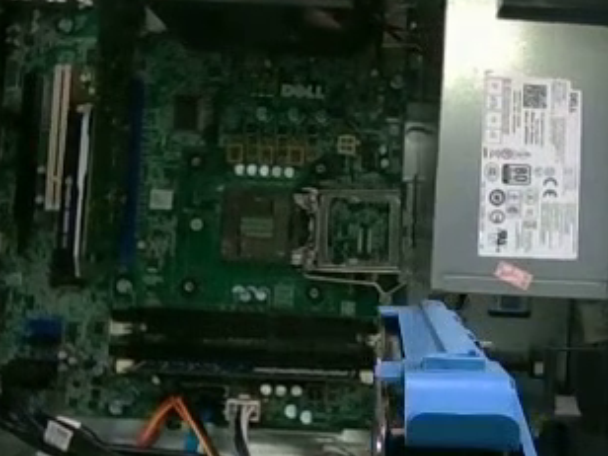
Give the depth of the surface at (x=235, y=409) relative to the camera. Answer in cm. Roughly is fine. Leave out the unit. 45
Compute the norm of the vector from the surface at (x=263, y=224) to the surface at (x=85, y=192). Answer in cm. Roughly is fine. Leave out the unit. 11
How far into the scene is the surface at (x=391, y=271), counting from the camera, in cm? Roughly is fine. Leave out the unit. 46
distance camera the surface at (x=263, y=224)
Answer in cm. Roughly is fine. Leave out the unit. 48
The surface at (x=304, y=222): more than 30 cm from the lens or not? Yep
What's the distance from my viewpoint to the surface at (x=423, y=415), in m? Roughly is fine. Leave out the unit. 0.11
